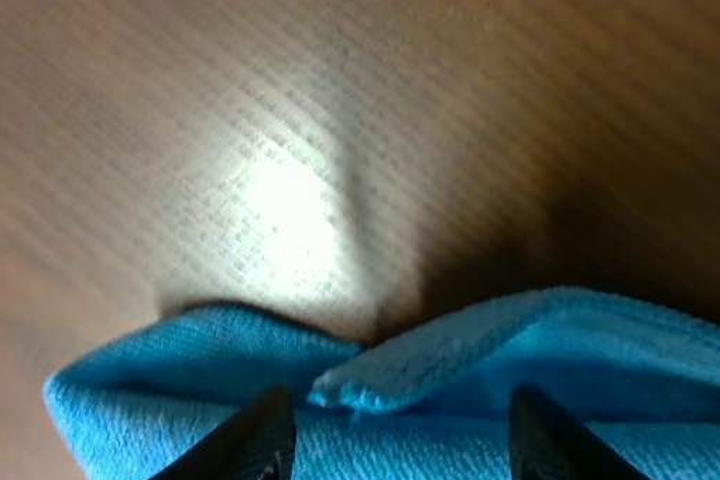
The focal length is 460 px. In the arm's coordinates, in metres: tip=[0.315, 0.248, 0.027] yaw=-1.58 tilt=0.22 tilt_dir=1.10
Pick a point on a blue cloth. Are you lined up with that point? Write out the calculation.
Blue cloth: at (717, 408)
Spot straight below the gripper: (394, 418)
Gap right in the picture: about 0.073 m
Gap up in the picture: about -0.008 m, after correcting for the viewing angle (in raw pixels, the point is above the landing spot)
Picture right, in the arm's axes = (cos(yaw), sin(yaw)) = (cos(-1.58), sin(-1.58)) = (-0.009, -1.000)
Picture up, in the arm's axes = (-sin(yaw), cos(yaw)) = (1.000, -0.009)
Move = gap right * picture right + gap up * picture up = 0.073 * (-0.009, -1.000) + (-0.008) * (1.000, -0.009) = (-0.009, -0.073) m
New position = tip + move = (0.315, 0.248) + (-0.009, -0.073) = (0.306, 0.175) m
Distance to move = sqrt((-0.009)^2 + (-0.073)^2) = 0.074 m
Lined up (within 0.02 m)? 0.074 >= 0.02, so no
